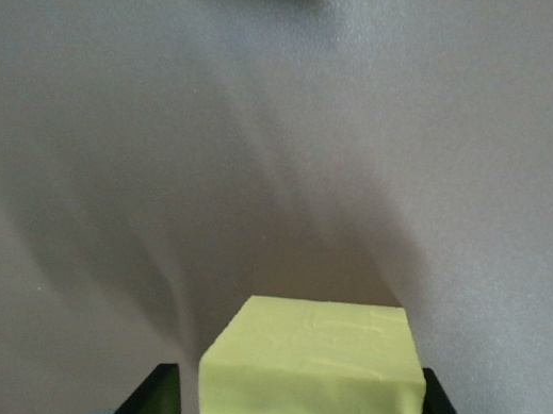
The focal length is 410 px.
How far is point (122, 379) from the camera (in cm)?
18.5
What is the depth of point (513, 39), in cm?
15.0
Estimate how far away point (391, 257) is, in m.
0.168
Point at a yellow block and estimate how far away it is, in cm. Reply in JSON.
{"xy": [312, 386], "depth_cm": 11.6}
